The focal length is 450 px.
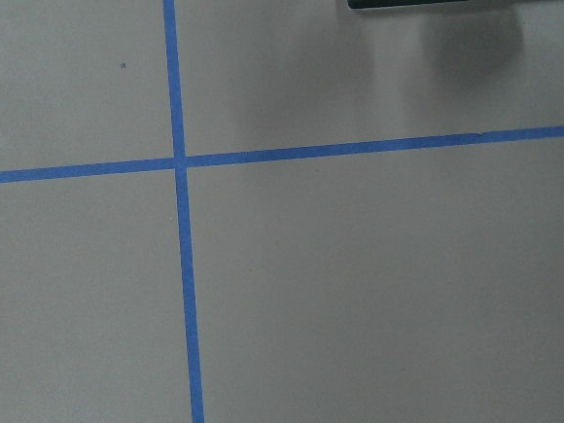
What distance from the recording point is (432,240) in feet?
1.296

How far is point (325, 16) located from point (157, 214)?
0.234 m

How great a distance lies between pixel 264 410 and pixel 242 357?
0.049 meters

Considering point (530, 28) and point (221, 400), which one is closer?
point (221, 400)

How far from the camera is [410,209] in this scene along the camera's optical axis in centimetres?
39.7

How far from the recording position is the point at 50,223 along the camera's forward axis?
0.393m

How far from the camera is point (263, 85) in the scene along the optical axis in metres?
0.403

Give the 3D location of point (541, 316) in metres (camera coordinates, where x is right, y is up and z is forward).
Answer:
(0.227, -0.092, 0.391)

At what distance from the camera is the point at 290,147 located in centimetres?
40.0

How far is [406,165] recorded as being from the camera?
0.399m

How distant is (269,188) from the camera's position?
0.397 metres

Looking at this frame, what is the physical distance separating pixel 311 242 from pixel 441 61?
0.202m

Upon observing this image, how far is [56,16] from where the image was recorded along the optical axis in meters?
0.407

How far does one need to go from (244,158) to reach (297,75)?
0.088 metres

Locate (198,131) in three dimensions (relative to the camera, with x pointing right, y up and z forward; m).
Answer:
(-0.073, 0.071, 0.400)

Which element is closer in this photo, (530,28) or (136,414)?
(136,414)

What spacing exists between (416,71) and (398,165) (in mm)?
88

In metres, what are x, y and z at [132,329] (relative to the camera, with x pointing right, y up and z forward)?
(-0.127, -0.100, 0.388)

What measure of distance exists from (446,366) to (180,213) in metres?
0.266

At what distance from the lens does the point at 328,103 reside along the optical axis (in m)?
0.402
